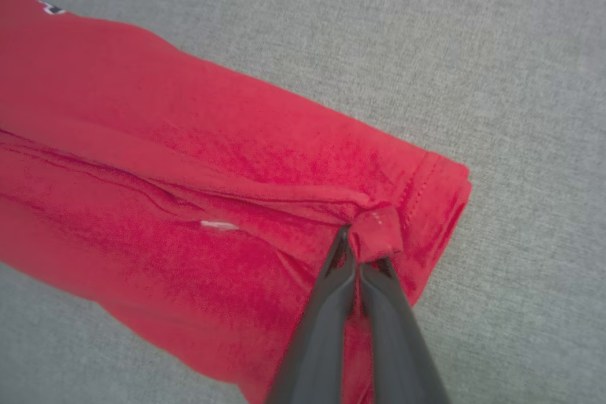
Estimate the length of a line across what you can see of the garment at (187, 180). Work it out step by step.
True span ≈ 12.7 cm
Edge pixels: (127, 324), (234, 72)
Apparent span = sqrt((234 - 127)^2 + (324 - 72)^2) = 274 px
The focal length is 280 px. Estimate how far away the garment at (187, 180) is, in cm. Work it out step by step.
Depth = focal length * true span / apparent span = 280 * 12.7 / 274 = 13.0 cm
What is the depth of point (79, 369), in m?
0.134
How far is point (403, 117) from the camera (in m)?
0.128
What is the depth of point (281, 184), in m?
0.119
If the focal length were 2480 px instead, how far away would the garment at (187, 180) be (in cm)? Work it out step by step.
Depth = focal length * true span / apparent span = 2480 * 12.7 / 274 = 114.9 cm
